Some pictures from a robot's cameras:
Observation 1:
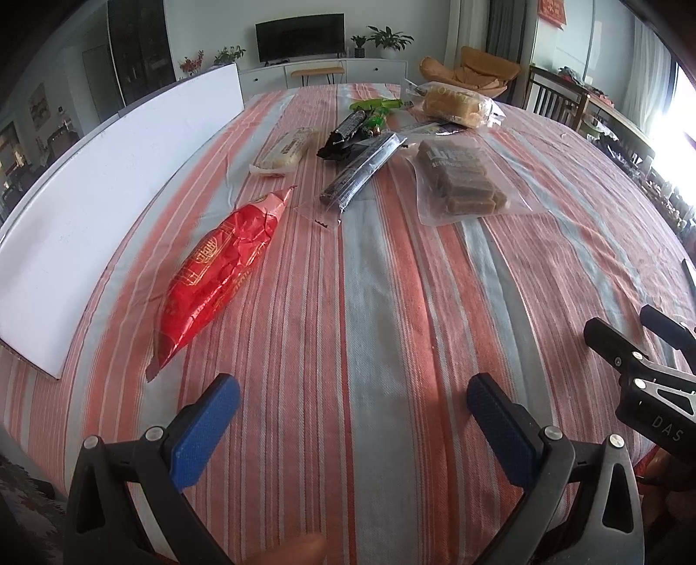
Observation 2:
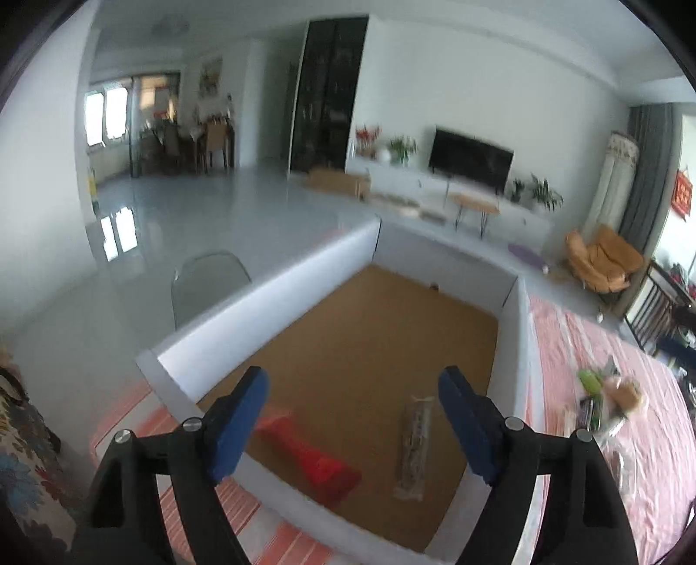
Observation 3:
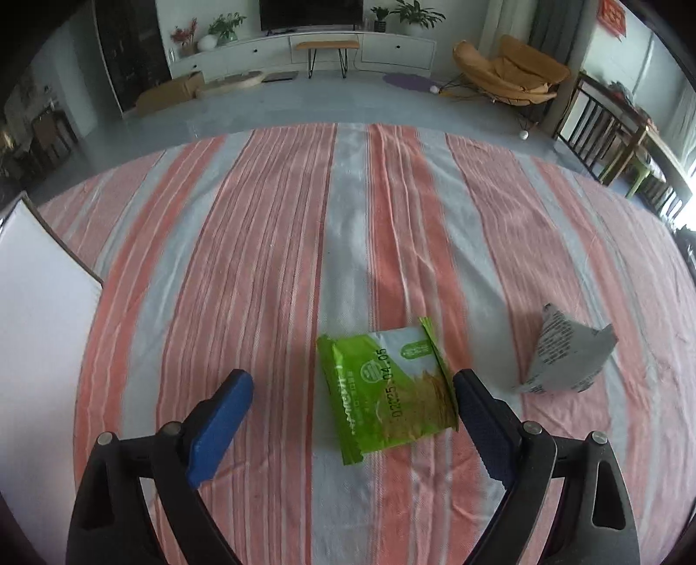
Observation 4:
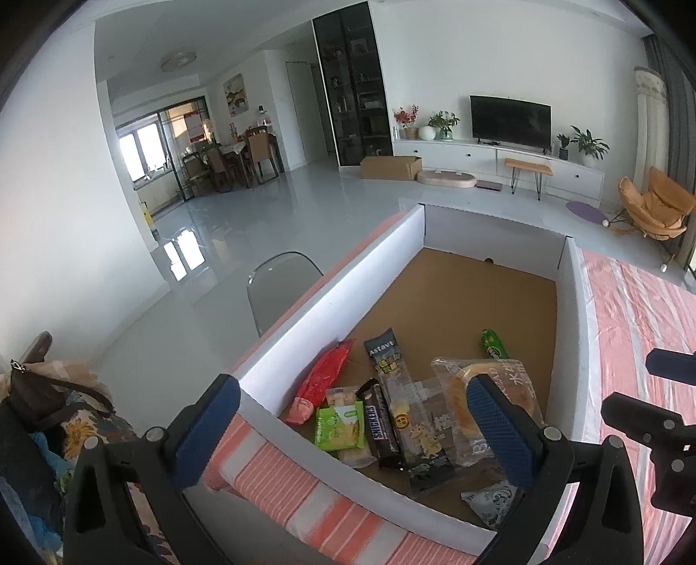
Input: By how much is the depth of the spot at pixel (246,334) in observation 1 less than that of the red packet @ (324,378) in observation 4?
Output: 160 millimetres
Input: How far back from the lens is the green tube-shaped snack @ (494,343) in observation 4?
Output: 302 millimetres
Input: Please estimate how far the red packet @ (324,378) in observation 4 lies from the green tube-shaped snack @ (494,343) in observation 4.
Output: 213 millimetres
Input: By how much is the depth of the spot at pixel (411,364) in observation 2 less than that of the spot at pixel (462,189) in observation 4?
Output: 1890 millimetres
